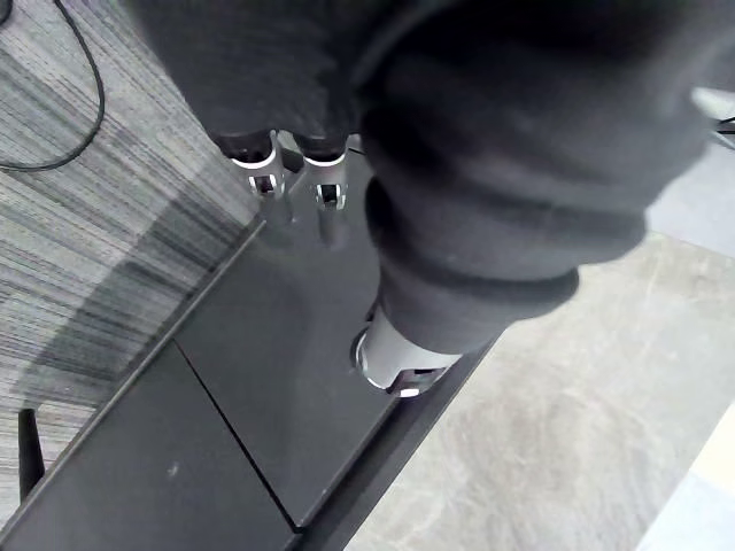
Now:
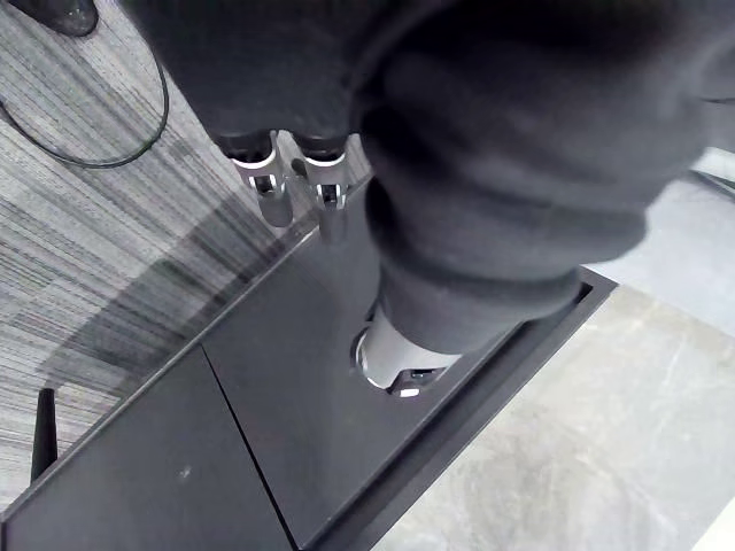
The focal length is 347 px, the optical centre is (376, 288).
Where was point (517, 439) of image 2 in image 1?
[502, 383]
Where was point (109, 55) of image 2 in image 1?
[31, 44]
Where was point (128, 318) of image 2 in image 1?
[98, 326]
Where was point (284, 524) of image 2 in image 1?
[279, 503]
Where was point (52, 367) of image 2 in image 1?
[27, 387]
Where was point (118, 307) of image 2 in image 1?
[86, 315]
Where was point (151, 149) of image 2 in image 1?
[92, 143]
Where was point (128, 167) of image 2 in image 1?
[71, 164]
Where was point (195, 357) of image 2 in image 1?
[170, 354]
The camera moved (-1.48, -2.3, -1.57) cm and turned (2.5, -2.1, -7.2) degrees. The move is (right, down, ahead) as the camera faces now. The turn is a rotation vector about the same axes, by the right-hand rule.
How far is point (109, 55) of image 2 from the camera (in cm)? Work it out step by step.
Same point in image 1: (31, 44)
Lens distortion: too large to triangulate
Depth by eye ≈ 48.9 cm
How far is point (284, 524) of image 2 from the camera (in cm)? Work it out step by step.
Same point in image 1: (279, 503)
Lens distortion: small
Without the rotation = (279, 503) rotated by (-2.5, 2.1, 7.2) degrees = (263, 508)
Disparity in x = 263 − 284 = -21 px
Pixels from centre = 263 − 376 = -113 px
Depth = (focal length × move right − pixels from centre × move ahead) ÷ disparity = (347 × (-1.48) − (-113) × (-1.57)) ÷ (-21) = (-513.56 − 177.41) ÷ (-21) = -690.97 ÷ (-21) = 32.9 cm
